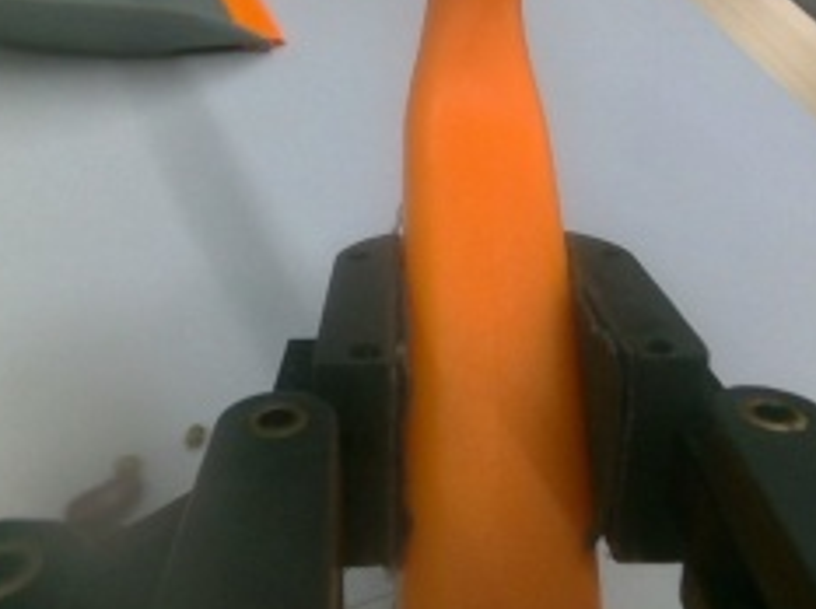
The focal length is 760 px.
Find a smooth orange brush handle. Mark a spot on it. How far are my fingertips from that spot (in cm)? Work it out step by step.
Where the fingertips would meet: at (468, 312), depth: about 11.2 cm
Smooth orange brush handle: at (499, 596), depth: about 7.6 cm
Ahead = object depth - fingertip depth = 7.6 - 11.2 = -3.6 cm
Right of the fingertips: about 0.0 cm
Down from the fingertips: about 2.6 cm
Distance = sqrt(ahead^2 + right^2 + down^2) = sqrt((-3.6)^2 + 0.0^2 + 2.6^2) = 4.4 cm
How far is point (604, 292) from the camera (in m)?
0.088
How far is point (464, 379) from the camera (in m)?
0.085
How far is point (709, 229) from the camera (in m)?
0.240
